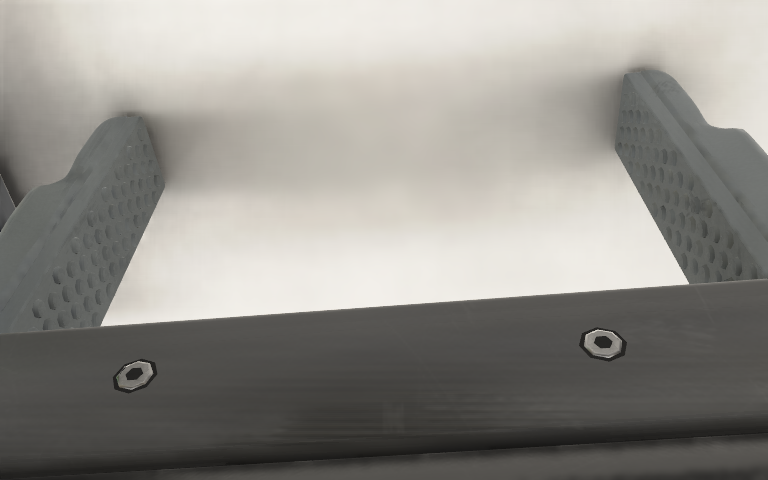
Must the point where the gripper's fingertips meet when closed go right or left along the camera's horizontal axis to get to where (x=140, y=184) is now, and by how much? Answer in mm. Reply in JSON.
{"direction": "left", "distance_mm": 55}

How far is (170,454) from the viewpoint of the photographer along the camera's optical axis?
65mm

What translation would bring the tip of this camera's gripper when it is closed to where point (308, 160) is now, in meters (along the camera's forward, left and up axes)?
(0.005, 0.018, -0.006)

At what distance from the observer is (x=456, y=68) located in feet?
0.504

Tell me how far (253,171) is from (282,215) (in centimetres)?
1.4

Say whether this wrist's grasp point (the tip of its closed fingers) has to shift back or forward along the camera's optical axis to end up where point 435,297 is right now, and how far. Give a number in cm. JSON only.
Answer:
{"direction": "forward", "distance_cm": 2.9}

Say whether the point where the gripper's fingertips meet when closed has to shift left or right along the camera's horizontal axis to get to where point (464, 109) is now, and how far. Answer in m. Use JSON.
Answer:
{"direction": "right", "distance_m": 0.019}

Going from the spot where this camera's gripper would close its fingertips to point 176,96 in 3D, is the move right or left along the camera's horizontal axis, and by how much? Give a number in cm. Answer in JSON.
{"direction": "left", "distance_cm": 4.8}

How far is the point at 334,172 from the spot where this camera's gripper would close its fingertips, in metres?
0.016

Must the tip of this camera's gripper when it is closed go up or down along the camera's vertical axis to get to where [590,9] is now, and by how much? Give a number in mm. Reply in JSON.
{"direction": "up", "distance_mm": 24}

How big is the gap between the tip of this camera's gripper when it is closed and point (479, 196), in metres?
0.031

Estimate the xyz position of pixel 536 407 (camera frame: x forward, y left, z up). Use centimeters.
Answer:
(6.6, -1.5, -1.6)

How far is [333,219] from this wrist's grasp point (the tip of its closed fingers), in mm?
28

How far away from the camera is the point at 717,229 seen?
0.110 meters

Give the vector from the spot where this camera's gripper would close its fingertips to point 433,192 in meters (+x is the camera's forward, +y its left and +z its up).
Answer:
(0.010, -0.013, -0.014)

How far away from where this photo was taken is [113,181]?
0.141 m

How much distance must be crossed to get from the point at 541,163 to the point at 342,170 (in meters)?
0.049

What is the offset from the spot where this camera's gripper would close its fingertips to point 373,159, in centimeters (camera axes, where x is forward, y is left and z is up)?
(0.5, 0.2, -0.6)

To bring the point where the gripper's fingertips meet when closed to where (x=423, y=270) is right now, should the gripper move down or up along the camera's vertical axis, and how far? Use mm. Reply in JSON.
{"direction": "down", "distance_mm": 34}

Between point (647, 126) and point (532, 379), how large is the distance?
3.55 inches
